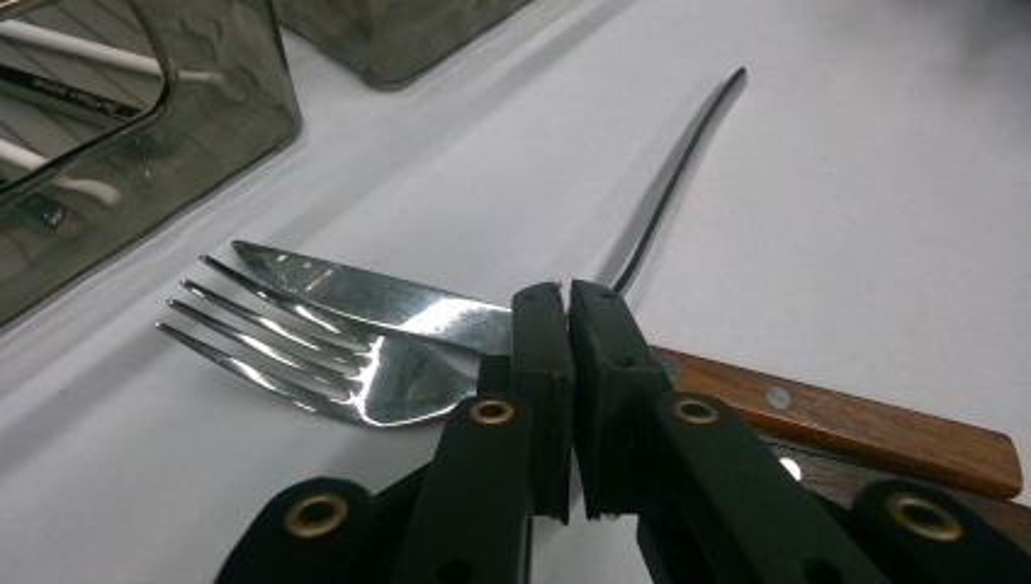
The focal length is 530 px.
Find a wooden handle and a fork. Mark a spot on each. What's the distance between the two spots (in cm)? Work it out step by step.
Wooden handle: pixel (939, 451), depth ~ 12.4 cm
Fork: pixel (378, 383), depth ~ 12.9 cm
Offset across the image ~ 13.5 cm
Depth offset = 12.9 - 12.4 = 0.5 cm
Distance = sqrt(offset across the image**2 + depth offset**2) = sqrt(13.5**2 + 0.5**2) = 13.5 cm
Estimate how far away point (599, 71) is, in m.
0.20
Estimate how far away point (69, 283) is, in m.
0.13
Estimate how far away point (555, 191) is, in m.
0.17
